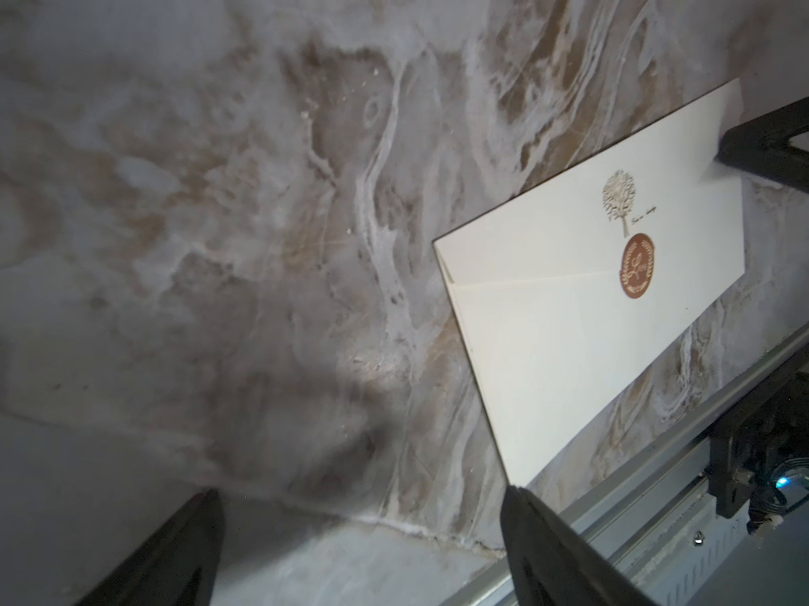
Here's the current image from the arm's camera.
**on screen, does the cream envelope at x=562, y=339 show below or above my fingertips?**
above

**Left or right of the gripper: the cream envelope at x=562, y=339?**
right

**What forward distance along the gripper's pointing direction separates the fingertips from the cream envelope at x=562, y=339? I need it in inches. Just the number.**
3

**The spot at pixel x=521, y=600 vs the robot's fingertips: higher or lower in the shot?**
lower

